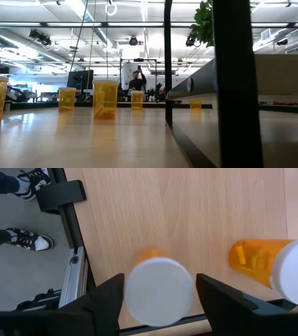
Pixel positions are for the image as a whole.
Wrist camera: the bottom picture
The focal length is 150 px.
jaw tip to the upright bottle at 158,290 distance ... 0.018 m
